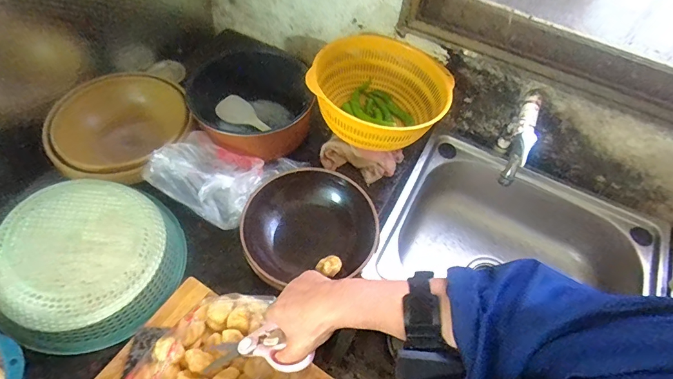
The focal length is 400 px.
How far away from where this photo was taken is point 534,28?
670mm

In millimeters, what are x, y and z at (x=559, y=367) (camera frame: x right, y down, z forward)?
(168, 134, 303)

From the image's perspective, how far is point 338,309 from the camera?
0.414 m

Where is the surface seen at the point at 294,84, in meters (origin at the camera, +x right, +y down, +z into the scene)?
(-0.086, -0.214, 0.813)

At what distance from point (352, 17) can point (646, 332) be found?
2.414ft

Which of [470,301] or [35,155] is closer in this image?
[470,301]

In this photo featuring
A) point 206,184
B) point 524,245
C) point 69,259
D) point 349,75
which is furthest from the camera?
point 524,245

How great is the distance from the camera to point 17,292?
509 mm

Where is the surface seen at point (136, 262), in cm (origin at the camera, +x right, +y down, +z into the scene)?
(-28.5, 10.4, 57.3)

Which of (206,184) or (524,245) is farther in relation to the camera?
(524,245)

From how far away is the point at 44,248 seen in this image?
52.9 centimetres

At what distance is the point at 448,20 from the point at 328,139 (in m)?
0.323

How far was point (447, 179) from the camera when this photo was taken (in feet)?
3.022

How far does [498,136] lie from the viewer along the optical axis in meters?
0.874

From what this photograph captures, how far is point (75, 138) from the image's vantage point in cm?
70.1

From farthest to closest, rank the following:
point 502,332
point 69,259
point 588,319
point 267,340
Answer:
point 69,259 > point 267,340 > point 502,332 > point 588,319

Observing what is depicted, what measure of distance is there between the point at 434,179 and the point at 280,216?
1.330 ft

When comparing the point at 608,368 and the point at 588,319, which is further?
the point at 588,319

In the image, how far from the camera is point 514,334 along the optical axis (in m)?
0.348

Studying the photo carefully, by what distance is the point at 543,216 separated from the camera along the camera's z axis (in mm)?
898

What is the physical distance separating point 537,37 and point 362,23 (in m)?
0.333

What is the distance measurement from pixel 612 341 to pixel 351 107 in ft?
2.054

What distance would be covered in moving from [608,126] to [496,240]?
348 millimetres
